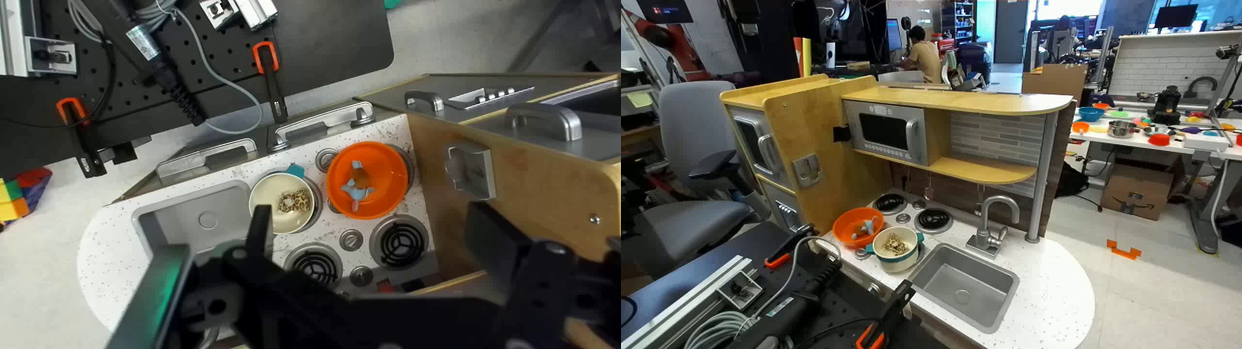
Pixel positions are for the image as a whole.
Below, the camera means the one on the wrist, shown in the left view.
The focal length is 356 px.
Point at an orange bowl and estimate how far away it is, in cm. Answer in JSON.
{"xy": [392, 175], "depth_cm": 68.9}
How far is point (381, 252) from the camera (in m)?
0.785
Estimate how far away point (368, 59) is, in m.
0.577
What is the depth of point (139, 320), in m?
0.085
